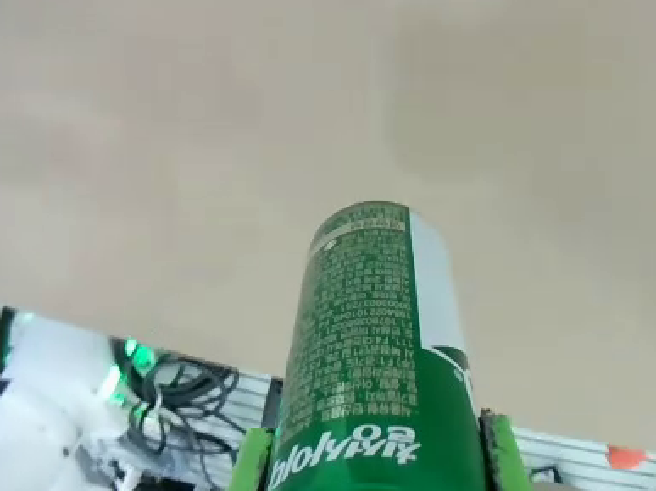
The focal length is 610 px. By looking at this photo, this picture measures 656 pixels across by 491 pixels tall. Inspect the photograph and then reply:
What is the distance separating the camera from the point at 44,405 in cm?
57.0

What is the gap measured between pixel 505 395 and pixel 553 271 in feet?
0.37

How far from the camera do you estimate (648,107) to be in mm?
255

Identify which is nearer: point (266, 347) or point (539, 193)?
point (539, 193)

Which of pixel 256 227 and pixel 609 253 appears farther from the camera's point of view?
pixel 256 227

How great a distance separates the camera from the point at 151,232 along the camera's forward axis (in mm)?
391

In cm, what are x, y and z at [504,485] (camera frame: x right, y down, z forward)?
(3.3, 4.6, 10.6)

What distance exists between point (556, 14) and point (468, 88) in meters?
0.06

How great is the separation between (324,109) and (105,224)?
0.601 feet

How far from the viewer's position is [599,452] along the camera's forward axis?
2.008 feet

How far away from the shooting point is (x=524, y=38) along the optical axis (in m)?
0.26

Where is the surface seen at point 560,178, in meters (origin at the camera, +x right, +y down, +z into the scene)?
(0.117, -0.036, 0.292)

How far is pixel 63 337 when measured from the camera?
2.061 feet

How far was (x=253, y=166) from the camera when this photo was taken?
33.9cm

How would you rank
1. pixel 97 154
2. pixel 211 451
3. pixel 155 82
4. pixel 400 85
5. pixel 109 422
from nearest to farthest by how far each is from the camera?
pixel 400 85, pixel 155 82, pixel 97 154, pixel 109 422, pixel 211 451

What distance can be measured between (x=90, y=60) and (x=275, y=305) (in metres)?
0.20

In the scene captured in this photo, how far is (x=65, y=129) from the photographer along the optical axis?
14.04 inches

